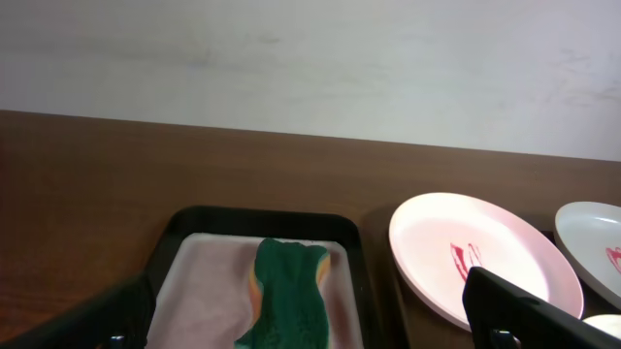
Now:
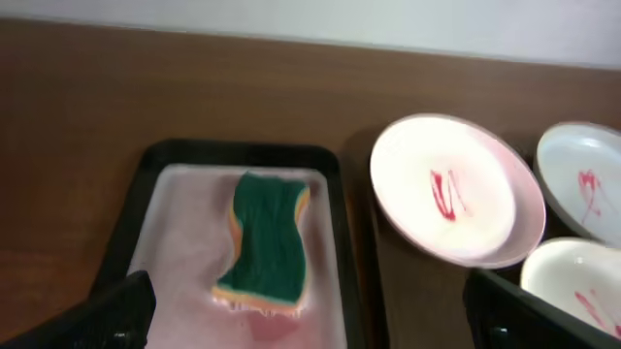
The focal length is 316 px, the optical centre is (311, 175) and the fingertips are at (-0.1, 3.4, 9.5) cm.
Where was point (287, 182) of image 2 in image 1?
[308, 247]
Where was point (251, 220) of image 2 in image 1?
[272, 282]
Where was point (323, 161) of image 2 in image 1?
[343, 233]
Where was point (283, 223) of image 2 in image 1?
[305, 286]
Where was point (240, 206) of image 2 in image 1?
[261, 268]
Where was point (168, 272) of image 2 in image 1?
[183, 336]
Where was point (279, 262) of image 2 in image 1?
[300, 324]
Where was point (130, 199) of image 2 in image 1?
[153, 261]
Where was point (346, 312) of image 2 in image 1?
out of view
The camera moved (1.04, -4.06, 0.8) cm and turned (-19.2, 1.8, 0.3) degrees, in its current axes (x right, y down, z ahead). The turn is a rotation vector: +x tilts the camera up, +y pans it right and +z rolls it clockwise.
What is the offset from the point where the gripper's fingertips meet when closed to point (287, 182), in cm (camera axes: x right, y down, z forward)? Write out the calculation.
Match in image 1: (308, 247)
Lens distortion: small
With the camera's turn undone = (308, 247) rotated by (19.2, -1.8, -0.3) degrees = (298, 140)
Disparity in y = 140 - 182 = -42 px
Pixels from centre = 140 - 175 = -35 px
Depth = (focal length · move down - pixels from centre · move ahead) / disparity = (316 · (-4.06) - (-35) · 0.8) / (-42) = (-1282.96 - (-28)) / (-42) = -1254.96 / (-42) = 29.9 cm
Right of the camera = (x - centre x) · depth / focal length = (287 - 311) · 29.9 / 316 = -2.3 cm
Down from the camera = (y - centre y) · depth / focal length = (182 - 175) · 29.9 / 316 = 0.7 cm
From the fingertips = (right, down, depth) - fingertips = (-2.3, 0.7, 29.9) - (-0.1, 3.4, 9.5) = (-2.2, -2.7, 20.4) cm
Between the fingers? no
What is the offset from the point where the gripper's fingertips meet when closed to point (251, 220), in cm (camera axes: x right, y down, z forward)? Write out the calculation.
Match in image 1: (272, 282)
Lens distortion: small
With the camera's turn undone = (272, 282) rotated by (19.2, -1.8, -0.3) degrees = (264, 173)
Disparity in y = 173 - 220 = -47 px
Pixels from centre = 173 - 175 = -2 px
Depth = (focal length · move down - pixels from centre · move ahead) / disparity = (316 · (-4.06) - (-2) · 0.8) / (-47) = (-1282.96 - (-1.6)) / (-47) = -1281.36 / (-47) = 27.3 cm
Right of the camera = (x - centre x) · depth / focal length = (251 - 311) · 27.3 / 316 = -5.2 cm
Down from the camera = (y - centre y) · depth / focal length = (220 - 175) · 27.3 / 316 = 3.9 cm
From the fingertips = (right, down, depth) - fingertips = (-5.2, 3.9, 27.3) - (-0.1, 3.4, 9.5) = (-5.1, 0.5, 17.8) cm
Between the fingers? no
